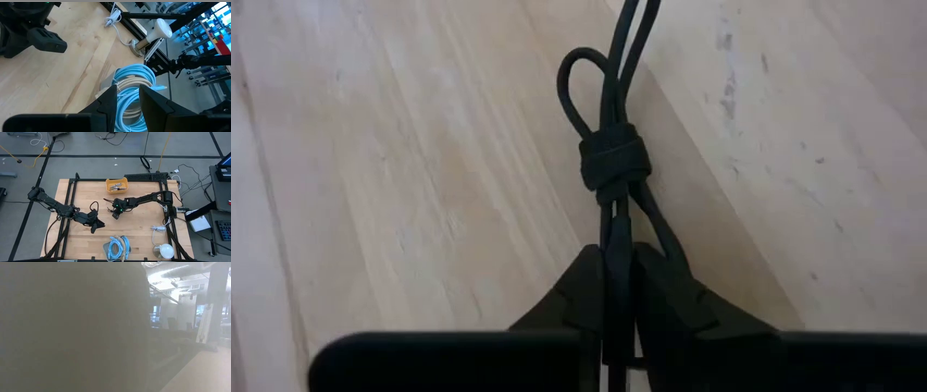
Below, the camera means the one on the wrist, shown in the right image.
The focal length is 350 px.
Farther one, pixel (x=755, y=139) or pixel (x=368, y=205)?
Pixel (x=368, y=205).
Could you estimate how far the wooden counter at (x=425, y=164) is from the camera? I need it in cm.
Roughly 11.1cm.
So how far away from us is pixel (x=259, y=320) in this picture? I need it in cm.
Roughly 12.6cm.
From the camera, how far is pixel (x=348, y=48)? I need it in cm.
Roughly 12.2cm.
